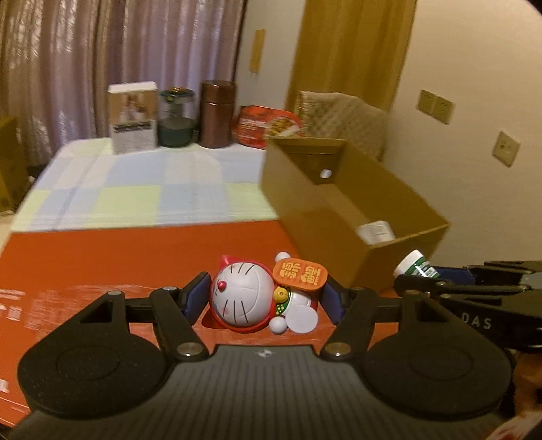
Prompt: Can you estimate how long the orange plaque is? Round it. Spell it out.
Response: Three centimetres.

Prompt: Which one is more in the foreground, the orange plaque or the brown metal canister?
Response: The orange plaque.

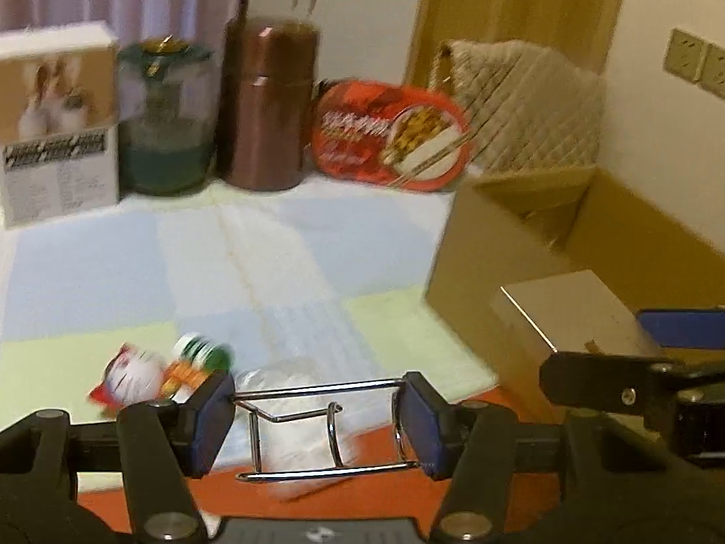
Prompt: Which one is more in the foreground, the brown cylindrical canister or the cardboard box near [48, 83]?
Response: The cardboard box.

